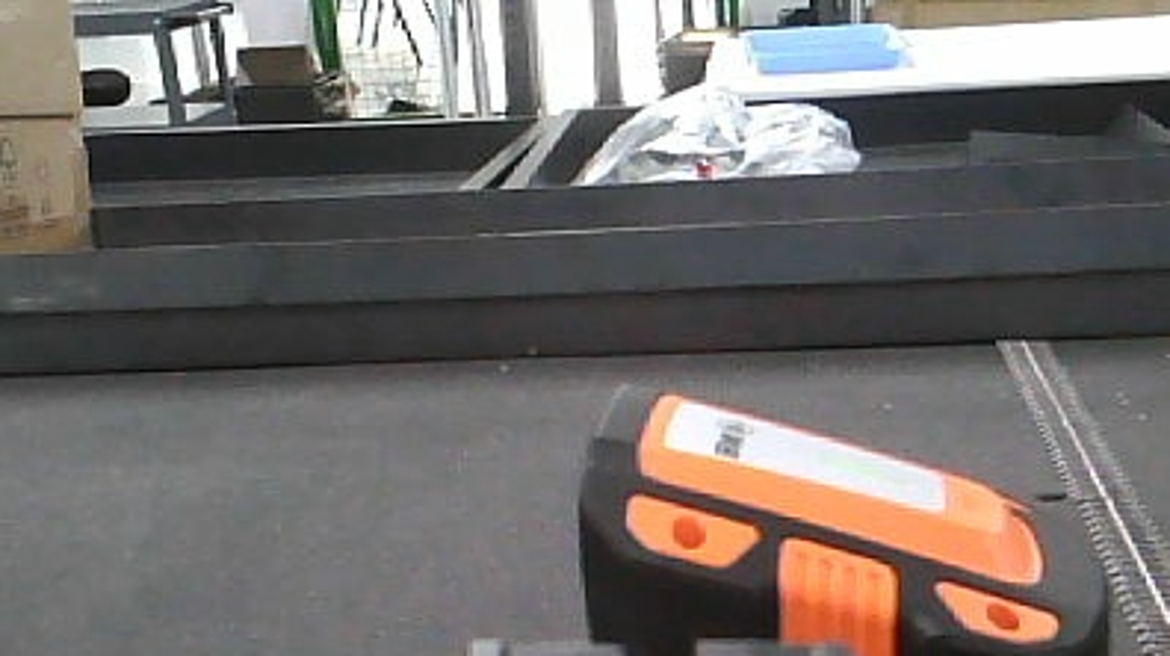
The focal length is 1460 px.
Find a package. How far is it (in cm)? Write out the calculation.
Pixel: (701, 134)
Edge pixels: (613, 138), (846, 125)
Apparent size = sqrt((846 - 613)**2 + (138 - 125)**2) = 233 px
Real size ~ 26.1 cm
Depth = focal length * real size / apparent size = 1460 * 26.1 / 233 = 163.5 cm
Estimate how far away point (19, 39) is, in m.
1.067
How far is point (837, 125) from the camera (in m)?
1.647
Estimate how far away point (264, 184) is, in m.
1.797
